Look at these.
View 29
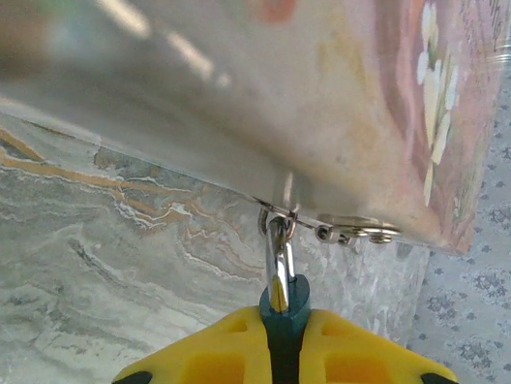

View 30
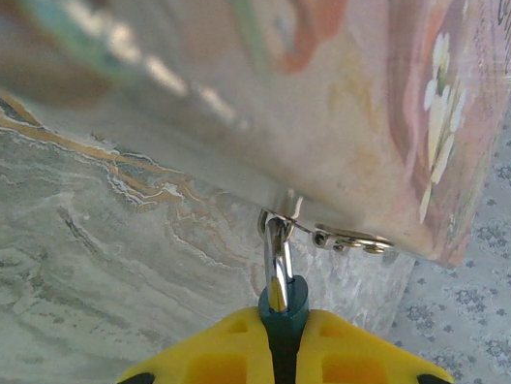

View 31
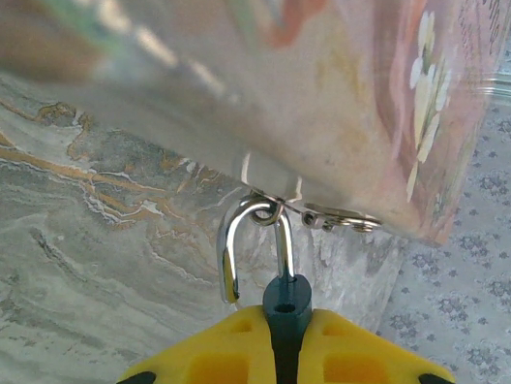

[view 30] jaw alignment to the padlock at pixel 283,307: Left by 0.1 centimeters, then up by 1.3 centimeters
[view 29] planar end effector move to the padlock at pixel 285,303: Left by 0.0 centimeters, then up by 1.4 centimeters
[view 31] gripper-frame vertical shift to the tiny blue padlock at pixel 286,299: Up by 1.2 centimeters
